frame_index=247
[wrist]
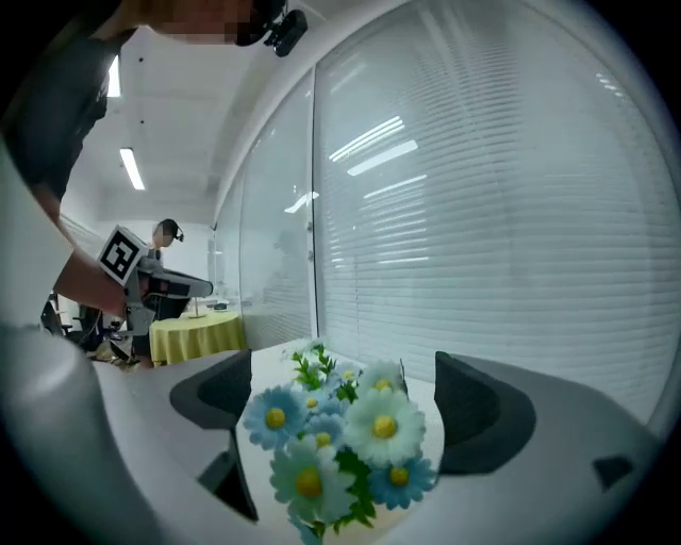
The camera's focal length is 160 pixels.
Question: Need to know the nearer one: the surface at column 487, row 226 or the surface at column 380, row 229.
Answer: The surface at column 487, row 226 is closer.

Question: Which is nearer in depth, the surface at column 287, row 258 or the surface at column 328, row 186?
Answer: That would be the surface at column 328, row 186.

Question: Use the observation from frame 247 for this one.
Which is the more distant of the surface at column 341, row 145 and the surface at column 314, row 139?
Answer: That would be the surface at column 314, row 139.

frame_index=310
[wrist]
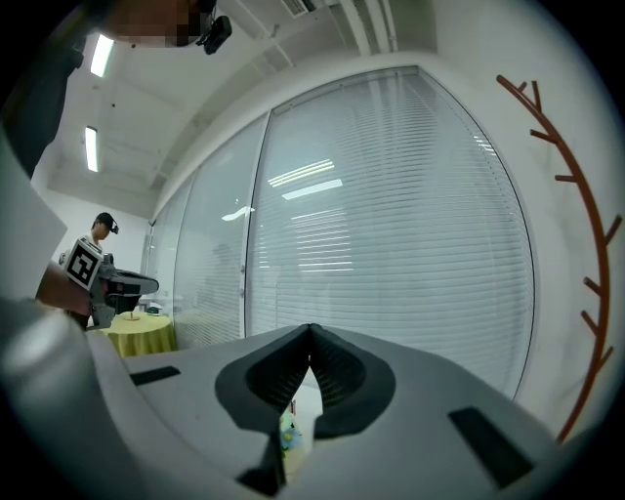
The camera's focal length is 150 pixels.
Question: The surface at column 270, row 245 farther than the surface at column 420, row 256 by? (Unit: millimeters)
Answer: The surface at column 270, row 245 is 224 mm farther back.

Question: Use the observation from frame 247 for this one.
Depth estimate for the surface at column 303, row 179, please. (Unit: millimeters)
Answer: About 615 mm from the camera.

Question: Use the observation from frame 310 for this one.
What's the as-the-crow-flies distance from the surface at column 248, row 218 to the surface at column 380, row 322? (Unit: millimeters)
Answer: approx 665 mm

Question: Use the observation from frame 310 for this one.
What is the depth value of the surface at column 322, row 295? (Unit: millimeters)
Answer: I'd estimate 451 mm.

